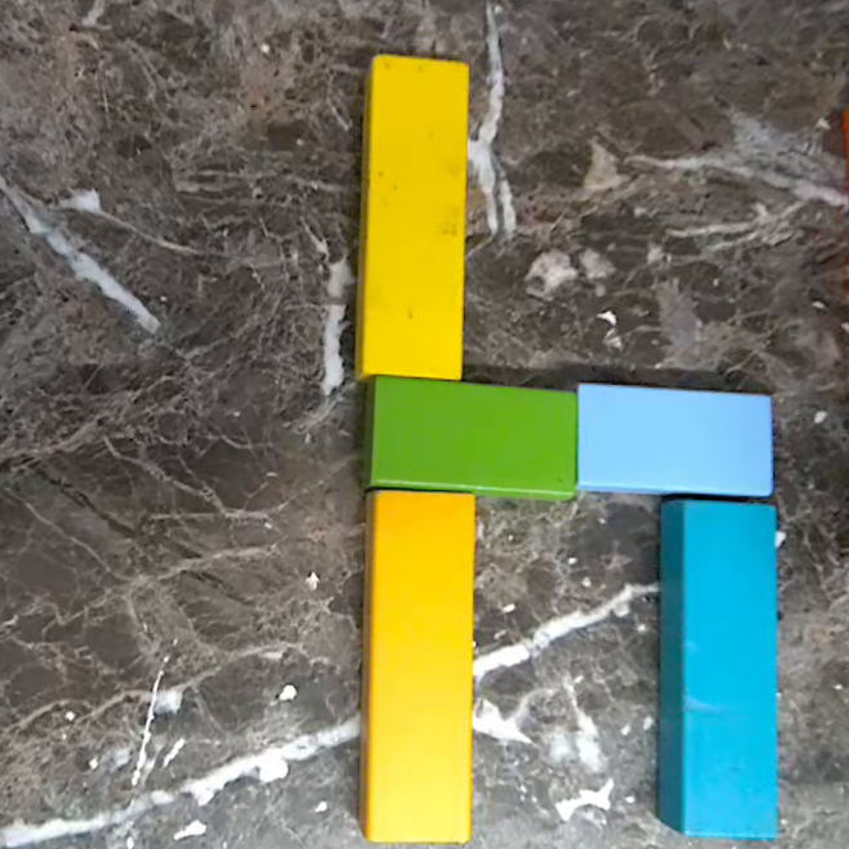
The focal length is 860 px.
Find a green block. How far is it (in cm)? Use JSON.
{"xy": [471, 439], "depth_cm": 24.7}
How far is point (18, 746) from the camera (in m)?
0.242
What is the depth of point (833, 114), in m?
0.285
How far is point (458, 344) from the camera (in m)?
0.250
